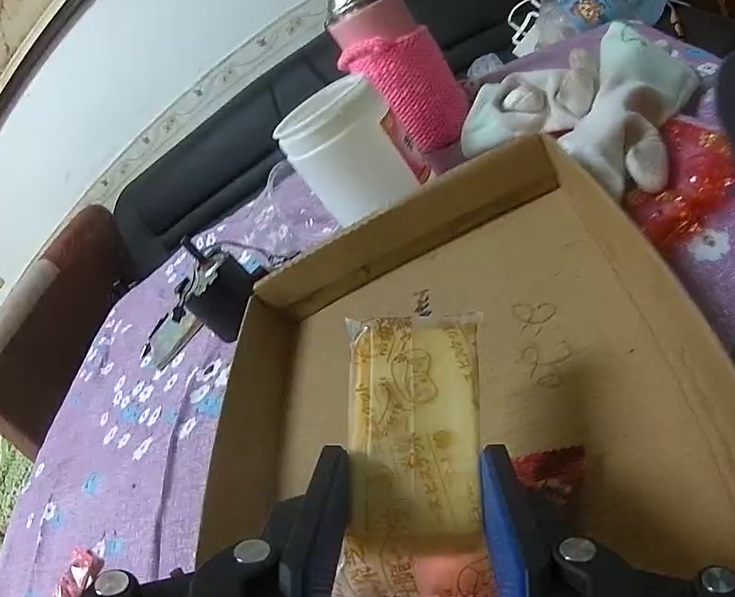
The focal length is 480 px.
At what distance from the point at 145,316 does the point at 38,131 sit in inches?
65.51

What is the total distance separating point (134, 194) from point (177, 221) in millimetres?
241

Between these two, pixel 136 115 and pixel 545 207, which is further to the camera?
pixel 136 115

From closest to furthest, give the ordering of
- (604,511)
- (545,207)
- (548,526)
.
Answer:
(548,526) → (604,511) → (545,207)

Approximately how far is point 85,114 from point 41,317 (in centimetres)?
81.3

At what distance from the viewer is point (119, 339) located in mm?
613

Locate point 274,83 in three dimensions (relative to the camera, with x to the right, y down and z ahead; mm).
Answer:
(-293, -656, 1336)

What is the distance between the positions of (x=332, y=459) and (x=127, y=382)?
46.4 cm

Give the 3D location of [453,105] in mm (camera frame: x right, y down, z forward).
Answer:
(71, -169, 387)

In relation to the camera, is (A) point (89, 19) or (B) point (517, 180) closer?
(B) point (517, 180)

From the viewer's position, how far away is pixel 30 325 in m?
1.30

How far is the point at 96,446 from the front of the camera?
0.43 meters

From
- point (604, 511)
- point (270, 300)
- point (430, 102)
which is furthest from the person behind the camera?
point (430, 102)

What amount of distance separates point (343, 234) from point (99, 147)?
1843 mm

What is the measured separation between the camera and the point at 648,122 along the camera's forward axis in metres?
0.22

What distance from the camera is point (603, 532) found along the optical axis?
12.4cm

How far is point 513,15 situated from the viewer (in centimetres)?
108.6

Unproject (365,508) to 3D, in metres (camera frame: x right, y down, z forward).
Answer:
(-0.001, 0.050, 0.105)

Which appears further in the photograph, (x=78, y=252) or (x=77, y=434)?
(x=78, y=252)

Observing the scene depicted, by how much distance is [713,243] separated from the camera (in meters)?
0.17

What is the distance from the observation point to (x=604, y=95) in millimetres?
228

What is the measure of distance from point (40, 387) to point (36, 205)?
1024 millimetres

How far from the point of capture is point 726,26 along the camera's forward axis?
653 mm
